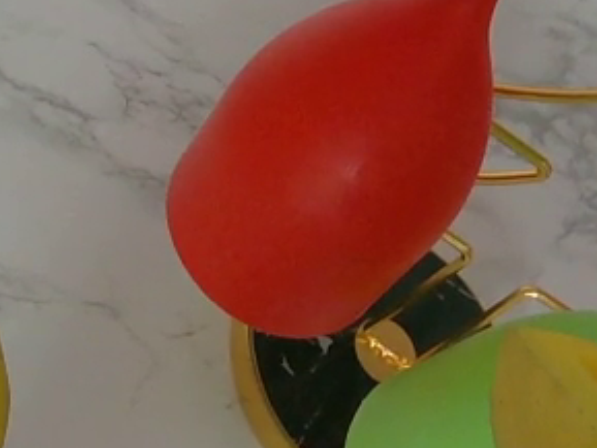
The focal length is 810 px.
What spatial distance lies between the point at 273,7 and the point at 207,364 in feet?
0.86

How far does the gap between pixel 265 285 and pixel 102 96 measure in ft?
0.81

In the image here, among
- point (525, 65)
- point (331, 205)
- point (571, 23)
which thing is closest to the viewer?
point (331, 205)

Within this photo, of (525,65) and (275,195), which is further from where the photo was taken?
(525,65)

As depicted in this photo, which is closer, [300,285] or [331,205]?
[331,205]

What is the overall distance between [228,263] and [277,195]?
34mm

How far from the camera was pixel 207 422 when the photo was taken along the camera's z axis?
1.273 feet

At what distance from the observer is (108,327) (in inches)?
15.20

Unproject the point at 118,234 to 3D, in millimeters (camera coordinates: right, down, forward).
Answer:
(-92, 5, 411)

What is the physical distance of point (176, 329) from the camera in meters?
0.40

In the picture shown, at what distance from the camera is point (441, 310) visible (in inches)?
17.95

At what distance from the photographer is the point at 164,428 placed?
1.239 ft

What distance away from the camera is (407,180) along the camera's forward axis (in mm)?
210

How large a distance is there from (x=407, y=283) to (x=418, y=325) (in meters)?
0.02

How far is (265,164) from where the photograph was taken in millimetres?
217

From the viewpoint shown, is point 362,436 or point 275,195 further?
point 362,436

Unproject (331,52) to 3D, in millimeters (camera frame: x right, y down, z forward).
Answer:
(8, -44, 204)

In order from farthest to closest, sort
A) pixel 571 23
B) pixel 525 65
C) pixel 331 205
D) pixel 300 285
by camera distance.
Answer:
pixel 571 23 → pixel 525 65 → pixel 300 285 → pixel 331 205

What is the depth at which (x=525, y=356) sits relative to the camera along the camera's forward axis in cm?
8.9

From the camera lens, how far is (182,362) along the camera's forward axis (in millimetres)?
396

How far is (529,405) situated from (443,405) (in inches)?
5.42

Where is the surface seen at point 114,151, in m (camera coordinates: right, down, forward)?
(-0.100, -0.039, 0.433)

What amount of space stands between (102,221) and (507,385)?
1.108ft
